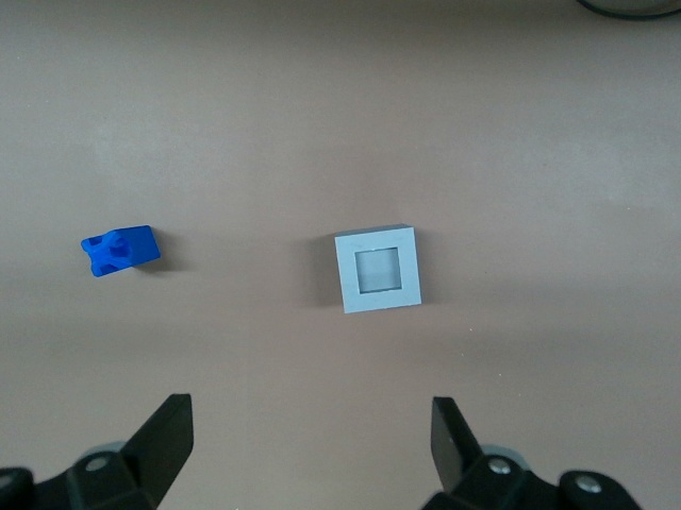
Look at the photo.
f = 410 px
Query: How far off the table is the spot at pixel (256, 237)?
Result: 0.0 centimeters.
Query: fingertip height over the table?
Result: 39.5 centimeters.
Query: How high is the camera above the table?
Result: 54.2 centimeters.
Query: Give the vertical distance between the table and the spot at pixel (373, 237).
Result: 8.0 centimeters.
